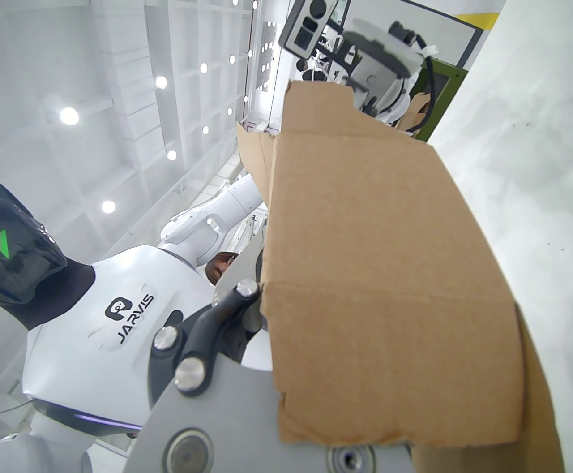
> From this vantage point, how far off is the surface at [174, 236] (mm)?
482 mm.
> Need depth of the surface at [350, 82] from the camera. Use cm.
20.5 cm from the camera.
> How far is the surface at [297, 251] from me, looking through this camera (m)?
About 0.061 m.
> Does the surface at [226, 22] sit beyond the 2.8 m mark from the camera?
Yep
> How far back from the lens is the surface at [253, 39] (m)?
The depth is 5.726 m.
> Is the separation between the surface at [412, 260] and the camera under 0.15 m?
Yep
